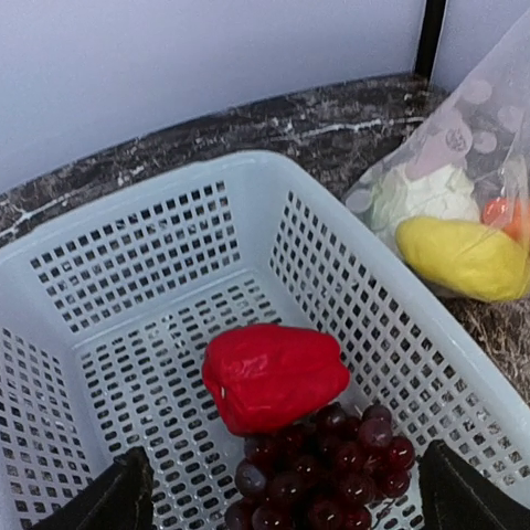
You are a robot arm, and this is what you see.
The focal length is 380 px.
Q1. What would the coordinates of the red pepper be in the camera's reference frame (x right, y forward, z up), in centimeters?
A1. (-0.5, 21.4, -6.3)

